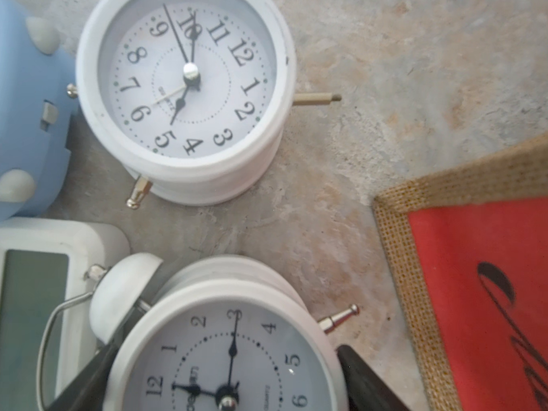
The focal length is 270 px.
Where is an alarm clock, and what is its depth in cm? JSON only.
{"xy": [188, 59], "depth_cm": 10.8}
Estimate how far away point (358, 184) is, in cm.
14.2
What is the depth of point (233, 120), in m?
0.11
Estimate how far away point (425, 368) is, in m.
0.13
